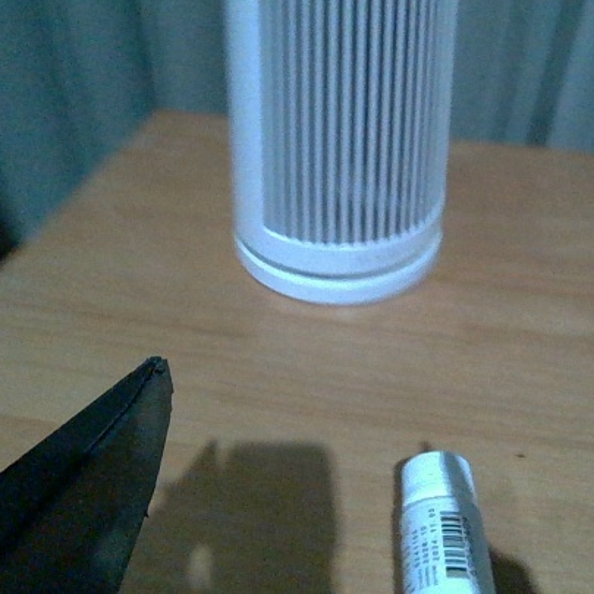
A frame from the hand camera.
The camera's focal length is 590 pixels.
sideways and vertical correction to aim the gripper at the medicine bottle? [mm] Number only. Count left and up as positive. -19, -107
After going 80 millimetres forward, am I still short of the appliance? Yes
gripper pushed 20 millimetres where it points... still short of the medicine bottle? Yes
Measure the sideways offset of the appliance from the jaws. [mm] Number only. Use signs: + is left. 18
